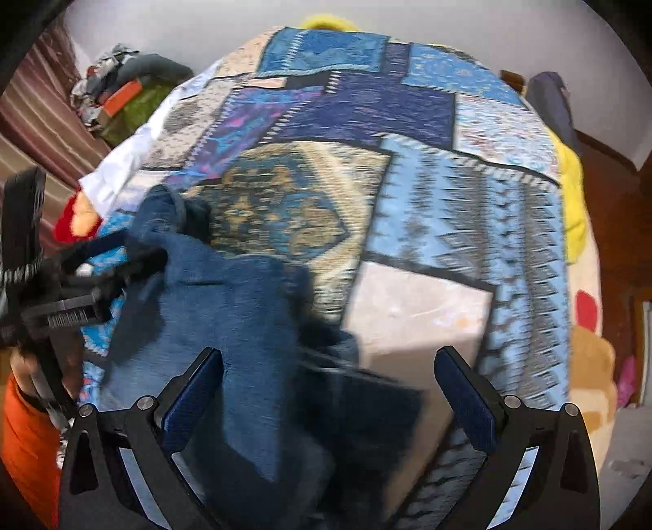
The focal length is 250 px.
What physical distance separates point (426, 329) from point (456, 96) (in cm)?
31.2

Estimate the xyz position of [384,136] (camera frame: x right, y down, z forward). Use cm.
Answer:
(5.4, -13.5, 21.3)

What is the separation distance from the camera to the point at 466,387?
7.5cm

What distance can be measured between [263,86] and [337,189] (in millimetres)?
383

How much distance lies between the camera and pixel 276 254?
7.86 inches

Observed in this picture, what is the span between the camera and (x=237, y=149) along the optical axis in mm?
277

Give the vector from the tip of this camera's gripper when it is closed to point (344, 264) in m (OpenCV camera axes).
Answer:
(0.011, -0.044, 0.054)

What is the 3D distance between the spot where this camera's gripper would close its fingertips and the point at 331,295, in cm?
5.5

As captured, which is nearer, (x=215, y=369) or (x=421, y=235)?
(x=215, y=369)

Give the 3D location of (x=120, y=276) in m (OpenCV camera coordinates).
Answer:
(-0.138, 0.001, 0.124)

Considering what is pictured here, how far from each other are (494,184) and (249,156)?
24.8 centimetres

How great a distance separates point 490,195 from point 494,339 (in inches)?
5.00

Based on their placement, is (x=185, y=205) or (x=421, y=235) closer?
(x=421, y=235)

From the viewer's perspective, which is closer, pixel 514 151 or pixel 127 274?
pixel 127 274

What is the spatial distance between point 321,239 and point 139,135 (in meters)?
0.70

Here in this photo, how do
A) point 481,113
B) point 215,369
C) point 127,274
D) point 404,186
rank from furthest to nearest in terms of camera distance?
point 481,113, point 404,186, point 127,274, point 215,369

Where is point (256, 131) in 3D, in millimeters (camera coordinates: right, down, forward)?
(-97, -192, 285)

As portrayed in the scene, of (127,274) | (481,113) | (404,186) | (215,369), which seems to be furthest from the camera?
(481,113)

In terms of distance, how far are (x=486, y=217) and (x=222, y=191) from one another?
252mm

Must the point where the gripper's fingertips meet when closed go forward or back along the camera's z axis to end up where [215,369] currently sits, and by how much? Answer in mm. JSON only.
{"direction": "back", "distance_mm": 29}

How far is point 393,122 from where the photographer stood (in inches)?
9.06

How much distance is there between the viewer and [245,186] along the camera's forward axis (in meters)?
0.22

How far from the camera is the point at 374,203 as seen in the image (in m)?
0.18

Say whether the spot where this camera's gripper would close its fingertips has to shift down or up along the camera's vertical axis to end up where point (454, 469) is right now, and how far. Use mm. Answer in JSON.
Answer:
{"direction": "down", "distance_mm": 89}

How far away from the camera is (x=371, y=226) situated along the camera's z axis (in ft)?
0.59

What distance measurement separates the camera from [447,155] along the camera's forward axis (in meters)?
0.20

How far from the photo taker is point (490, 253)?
151 millimetres
